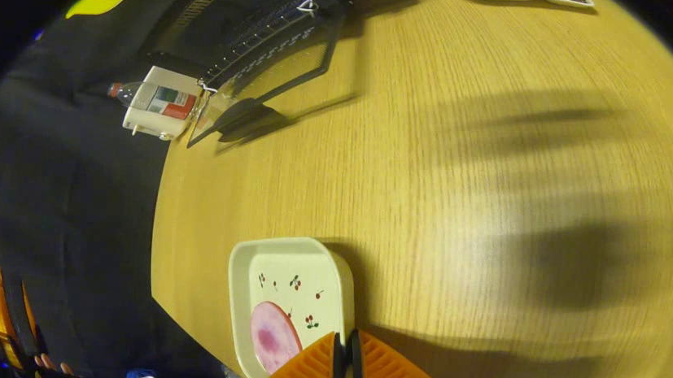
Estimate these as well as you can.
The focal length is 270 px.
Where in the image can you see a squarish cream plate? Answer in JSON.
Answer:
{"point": [293, 286]}
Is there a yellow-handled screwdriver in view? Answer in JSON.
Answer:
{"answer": false}
